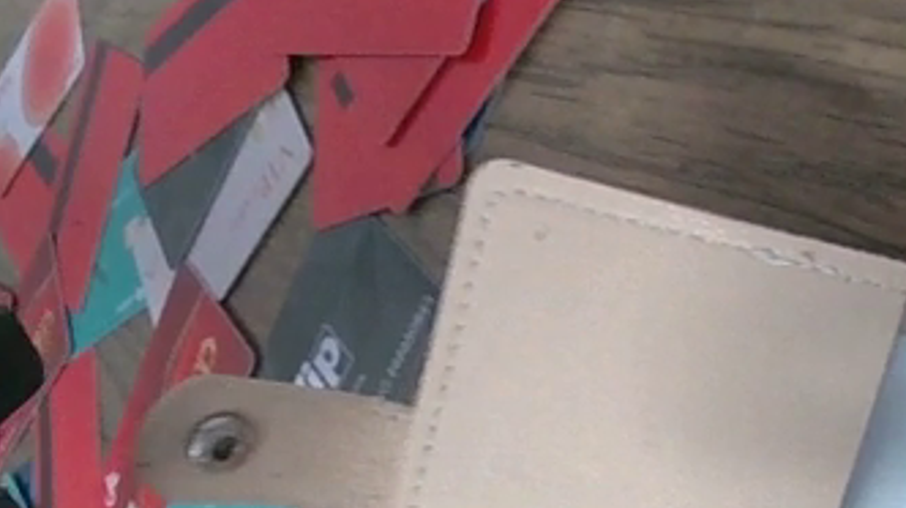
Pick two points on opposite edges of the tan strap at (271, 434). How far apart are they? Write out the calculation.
Actual span ≈ 2.0 cm
Endpoints: (262, 503), (279, 384)
Span in the image = sqrt((279 - 262)^2 + (503 - 384)^2) = 120 px
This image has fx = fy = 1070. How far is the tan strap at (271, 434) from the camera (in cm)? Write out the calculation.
Distance from the camera = focal length * actual span / span in the image = 1070 * 2.0 / 120 = 17.8 cm
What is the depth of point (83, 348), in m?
0.350
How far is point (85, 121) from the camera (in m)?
0.368
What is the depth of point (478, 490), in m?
0.146
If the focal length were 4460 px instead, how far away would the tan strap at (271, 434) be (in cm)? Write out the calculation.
Distance from the camera = focal length * actual span / span in the image = 4460 * 2.0 / 120 = 74.3 cm
